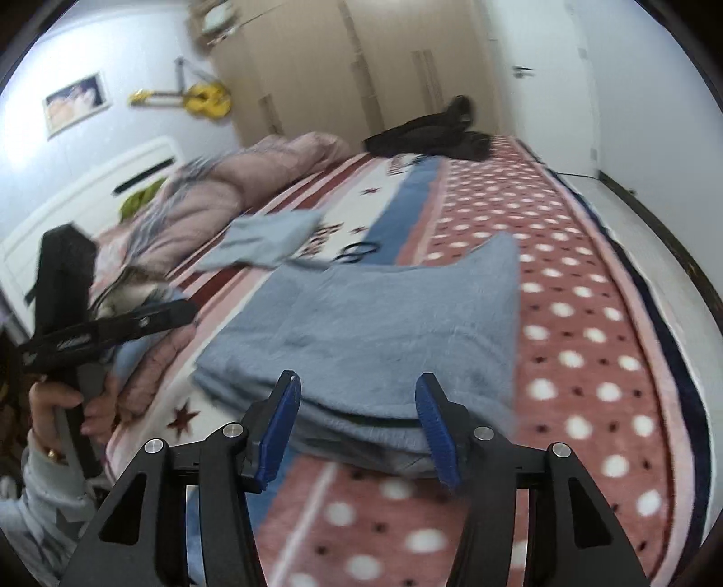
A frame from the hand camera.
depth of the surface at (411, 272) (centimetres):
26.2
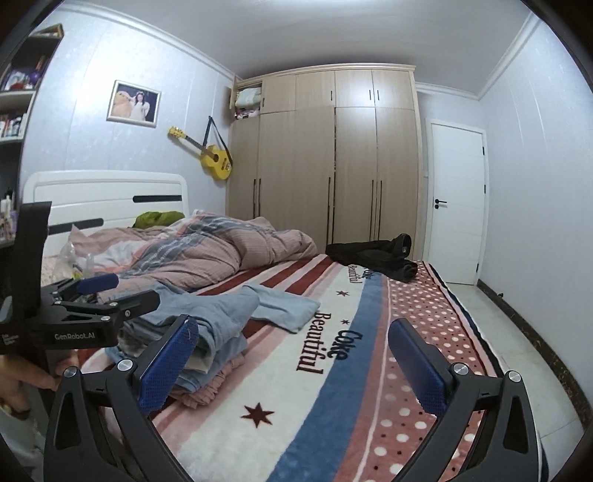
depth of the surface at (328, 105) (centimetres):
201.2
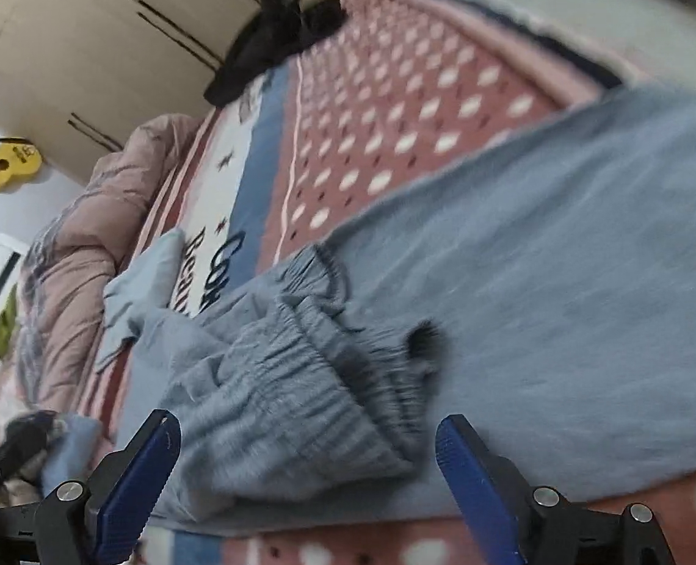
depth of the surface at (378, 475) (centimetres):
13.8
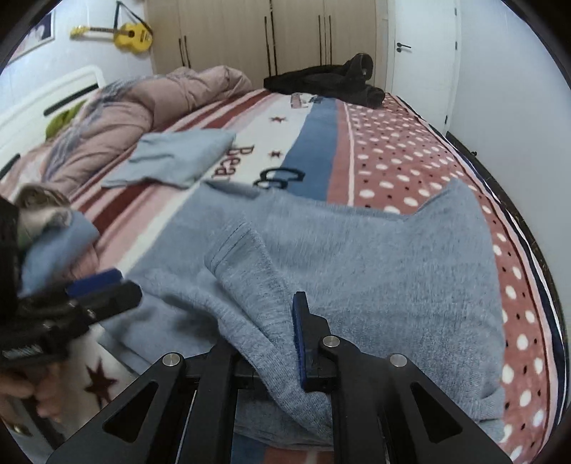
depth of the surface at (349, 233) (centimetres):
16.8
